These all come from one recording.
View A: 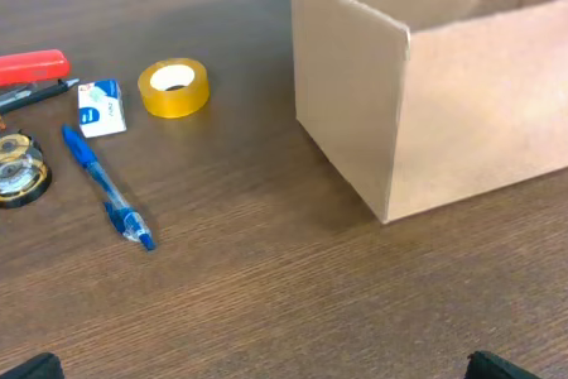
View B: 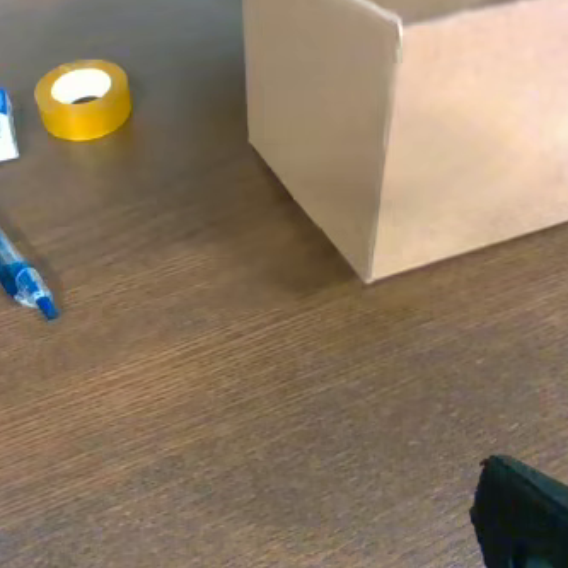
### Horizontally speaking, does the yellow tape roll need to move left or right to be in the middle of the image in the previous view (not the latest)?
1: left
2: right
2: right

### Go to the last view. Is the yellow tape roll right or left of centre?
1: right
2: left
2: left

